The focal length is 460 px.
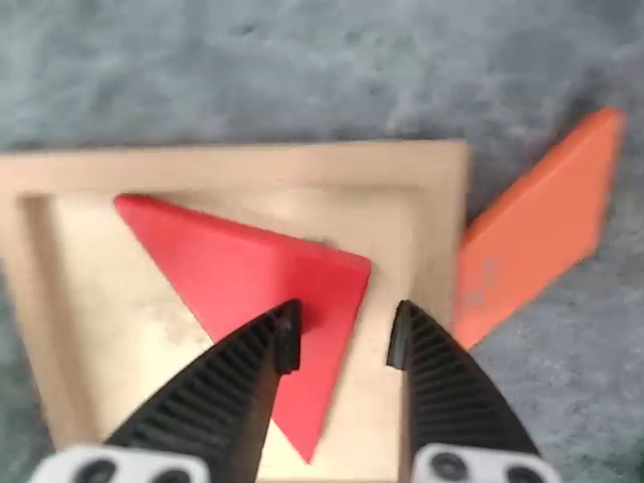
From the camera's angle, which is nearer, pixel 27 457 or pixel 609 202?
pixel 609 202

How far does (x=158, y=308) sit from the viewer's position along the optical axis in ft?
0.45

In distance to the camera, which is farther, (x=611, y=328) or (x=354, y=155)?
(x=611, y=328)

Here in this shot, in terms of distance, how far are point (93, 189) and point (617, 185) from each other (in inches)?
5.18

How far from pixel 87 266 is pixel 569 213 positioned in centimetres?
13.0

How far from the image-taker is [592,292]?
0.13 m

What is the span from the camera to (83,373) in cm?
14.8

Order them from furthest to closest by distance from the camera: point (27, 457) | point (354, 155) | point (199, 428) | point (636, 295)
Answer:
point (27, 457)
point (636, 295)
point (354, 155)
point (199, 428)

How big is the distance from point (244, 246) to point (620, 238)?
0.324 ft

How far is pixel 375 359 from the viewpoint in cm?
13.7

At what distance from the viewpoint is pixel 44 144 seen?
116mm

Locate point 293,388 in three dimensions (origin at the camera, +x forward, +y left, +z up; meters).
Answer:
(0.141, 0.007, -0.047)

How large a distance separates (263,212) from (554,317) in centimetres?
8.8

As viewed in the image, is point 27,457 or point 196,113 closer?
point 196,113

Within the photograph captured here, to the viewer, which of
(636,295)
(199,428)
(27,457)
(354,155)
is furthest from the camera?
(27,457)

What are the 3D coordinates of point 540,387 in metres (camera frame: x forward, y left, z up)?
(0.141, -0.069, -0.047)

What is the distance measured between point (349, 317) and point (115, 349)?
0.249 ft

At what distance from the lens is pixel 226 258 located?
0.12m

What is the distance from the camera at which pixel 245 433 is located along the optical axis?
8.5cm

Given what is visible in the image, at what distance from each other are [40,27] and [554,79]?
117mm

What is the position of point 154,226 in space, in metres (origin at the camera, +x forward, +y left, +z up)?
(0.123, 0.044, 0.002)

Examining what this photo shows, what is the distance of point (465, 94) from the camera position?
10.6cm

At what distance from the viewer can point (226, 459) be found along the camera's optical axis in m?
0.08
